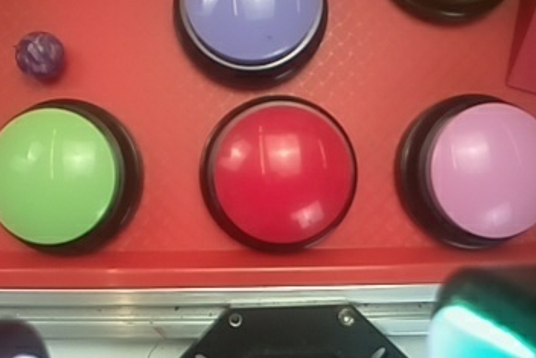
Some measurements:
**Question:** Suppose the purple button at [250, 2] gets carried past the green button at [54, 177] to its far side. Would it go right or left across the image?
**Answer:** Left.

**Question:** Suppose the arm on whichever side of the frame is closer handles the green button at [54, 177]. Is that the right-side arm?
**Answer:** No.

